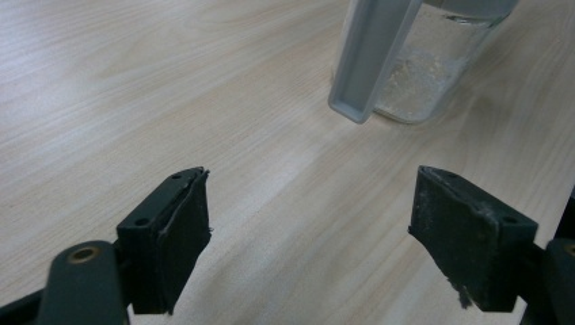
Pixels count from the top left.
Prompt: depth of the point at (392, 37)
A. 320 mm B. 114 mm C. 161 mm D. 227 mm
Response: B

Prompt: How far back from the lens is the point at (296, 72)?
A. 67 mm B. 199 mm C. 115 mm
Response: B

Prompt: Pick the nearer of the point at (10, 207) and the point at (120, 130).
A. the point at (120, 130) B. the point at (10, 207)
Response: B

